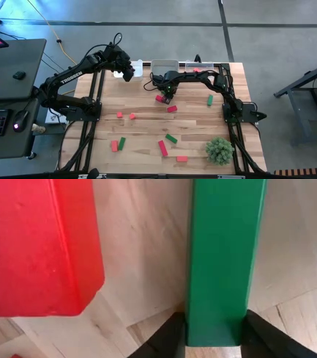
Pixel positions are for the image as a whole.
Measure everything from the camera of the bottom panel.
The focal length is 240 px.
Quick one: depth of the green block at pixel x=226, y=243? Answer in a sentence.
It's roughly 3.1 inches from the lens.
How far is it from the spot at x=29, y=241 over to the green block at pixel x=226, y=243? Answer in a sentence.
It's about 2.3 inches.
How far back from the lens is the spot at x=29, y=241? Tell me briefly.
Close to 2.7 inches.
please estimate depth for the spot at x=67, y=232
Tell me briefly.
Looks like 2.9 inches.
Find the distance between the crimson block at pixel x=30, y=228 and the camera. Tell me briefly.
Depth: 2.6 inches.
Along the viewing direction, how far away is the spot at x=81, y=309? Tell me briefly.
About 3.1 inches.
